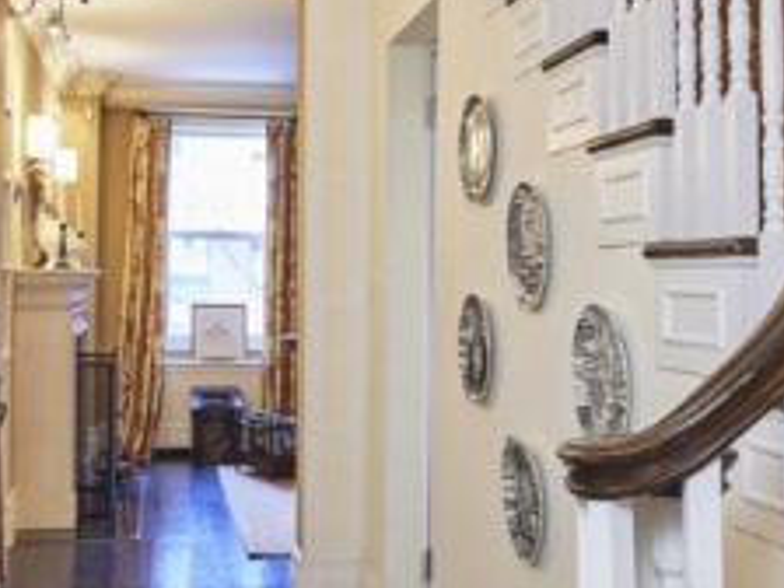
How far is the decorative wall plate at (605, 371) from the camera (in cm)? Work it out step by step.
Edges: (598, 305), (605, 438)
True span: about 25.8 cm
Apparent span = sqrt((605 - 598)^2 + (438 - 305)^2) = 133 px
Focal length: about 1190 px
Depth = focal length * true span / apparent span = 1190 * 25.8 / 133 = 230.8 cm
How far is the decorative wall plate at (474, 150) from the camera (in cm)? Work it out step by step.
Edges: (477, 95), (477, 205)
True span: about 30.3 cm
Apparent span = 205 - 95 = 110 px
Depth = focal length * true span / apparent span = 1190 * 30.3 / 110 = 327.8 cm
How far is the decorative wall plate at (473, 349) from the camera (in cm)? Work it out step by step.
Edges: (476, 294), (476, 404)
True span: about 30.2 cm
Apparent span = 404 - 294 = 110 px
Depth = focal length * true span / apparent span = 1190 * 30.2 / 110 = 326.7 cm
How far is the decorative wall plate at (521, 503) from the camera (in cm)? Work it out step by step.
Edges: (519, 440), (529, 567)
True span: about 30.1 cm
Apparent span = sqrt((529 - 519)^2 + (567 - 440)^2) = 127 px
Depth = focal length * true span / apparent span = 1190 * 30.1 / 127 = 282.0 cm
